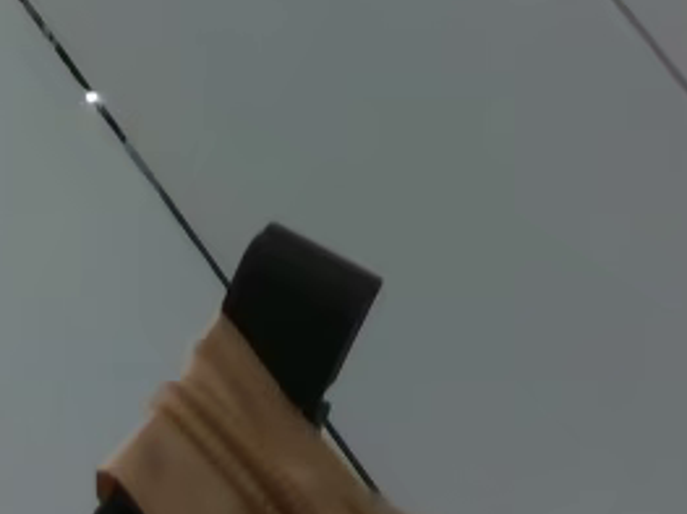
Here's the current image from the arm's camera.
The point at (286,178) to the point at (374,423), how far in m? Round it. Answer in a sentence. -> My estimate is 0.15 m.
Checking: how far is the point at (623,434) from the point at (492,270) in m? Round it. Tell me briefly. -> Roughly 0.09 m in a straight line.
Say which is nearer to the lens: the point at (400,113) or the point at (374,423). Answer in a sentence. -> It's the point at (400,113).
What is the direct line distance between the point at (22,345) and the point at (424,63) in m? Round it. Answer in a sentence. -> That's roughly 0.31 m.
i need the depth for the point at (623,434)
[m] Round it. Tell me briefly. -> Looks like 0.72 m.
